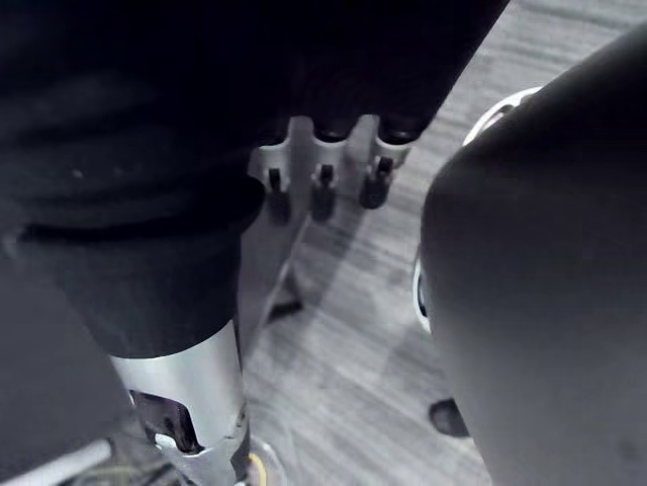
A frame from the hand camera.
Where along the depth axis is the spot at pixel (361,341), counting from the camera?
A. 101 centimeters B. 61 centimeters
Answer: B
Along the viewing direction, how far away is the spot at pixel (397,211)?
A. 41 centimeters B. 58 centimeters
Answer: B
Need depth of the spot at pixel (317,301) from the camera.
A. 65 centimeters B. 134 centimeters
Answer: A
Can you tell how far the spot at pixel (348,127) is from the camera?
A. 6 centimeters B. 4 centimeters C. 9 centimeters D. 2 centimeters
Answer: C
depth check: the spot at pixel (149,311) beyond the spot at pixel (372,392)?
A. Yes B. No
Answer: B
